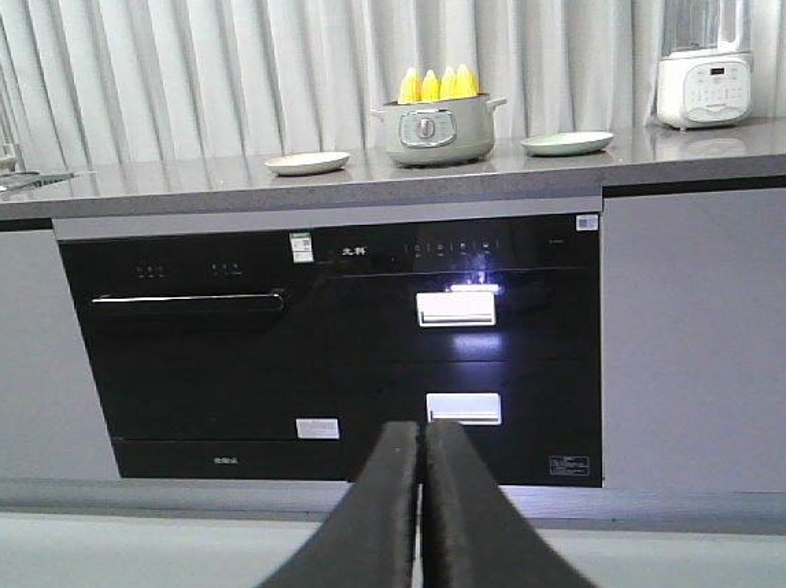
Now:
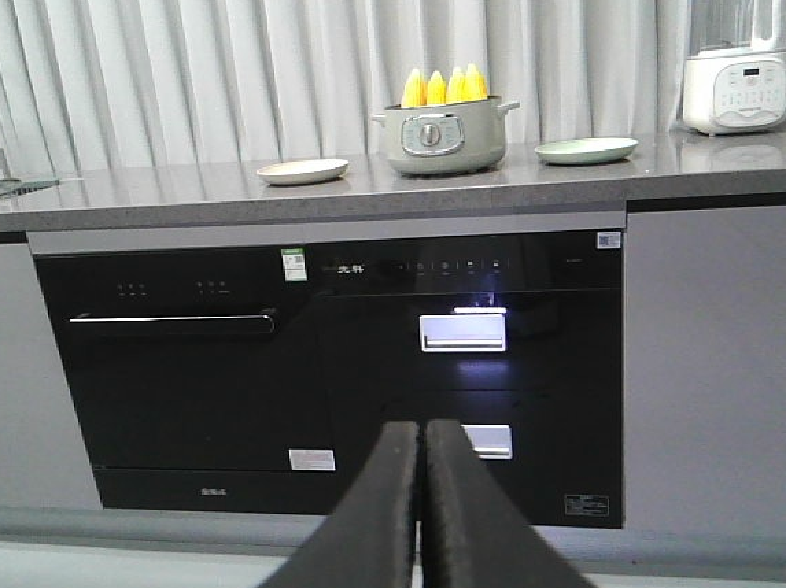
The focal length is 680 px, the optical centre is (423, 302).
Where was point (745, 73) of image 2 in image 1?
[712, 72]
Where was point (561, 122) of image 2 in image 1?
[545, 117]
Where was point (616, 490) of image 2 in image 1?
[596, 451]
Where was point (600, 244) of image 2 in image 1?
[579, 226]
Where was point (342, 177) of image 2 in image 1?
[343, 168]
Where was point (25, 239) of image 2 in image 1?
[51, 225]
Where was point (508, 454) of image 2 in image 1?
[497, 420]
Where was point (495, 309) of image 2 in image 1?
[486, 286]
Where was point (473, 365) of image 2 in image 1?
[466, 338]
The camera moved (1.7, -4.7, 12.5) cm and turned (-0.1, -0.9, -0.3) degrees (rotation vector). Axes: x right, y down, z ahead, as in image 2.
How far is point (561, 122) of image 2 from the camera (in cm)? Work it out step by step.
In image 1: (545, 117)
Lens distortion: small
Without the rotation = (545, 117) rotated by (0.1, 0.9, 0.3) degrees = (557, 116)
Disparity in y = 116 - 122 = -6 px, too small to triangulate
Estimated depth ≈ 173.8 cm
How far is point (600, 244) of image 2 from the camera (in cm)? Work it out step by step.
In image 1: (579, 226)
Lens distortion: small
Without the rotation = (579, 226) rotated by (0.1, 0.9, 0.3) degrees = (591, 225)
Disparity in y = 225 - 244 = -19 px
Pixels from centre = 225 - 302 = -77 px
Depth = (focal length * move down - pixels from centre * move ahead) / disparity = (680 * (-4.7) - (-77) * 12.5) / (-19) = (-3196 - (-962.5)) / (-19) = -2233.5 / (-19) = 117.6 cm
